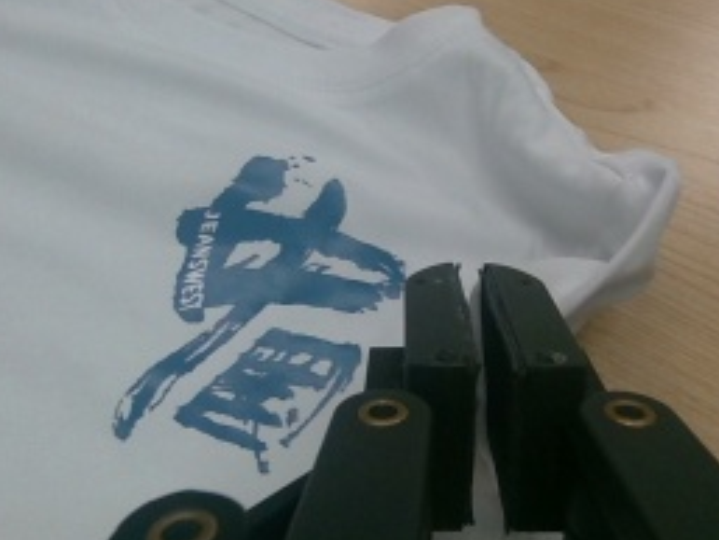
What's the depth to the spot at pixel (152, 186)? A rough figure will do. 18 cm
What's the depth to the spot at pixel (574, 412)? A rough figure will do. 7 cm
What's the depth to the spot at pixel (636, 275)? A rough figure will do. 14 cm
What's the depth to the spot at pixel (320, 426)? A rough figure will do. 12 cm
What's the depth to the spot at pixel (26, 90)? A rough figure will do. 20 cm
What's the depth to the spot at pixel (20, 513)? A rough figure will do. 11 cm
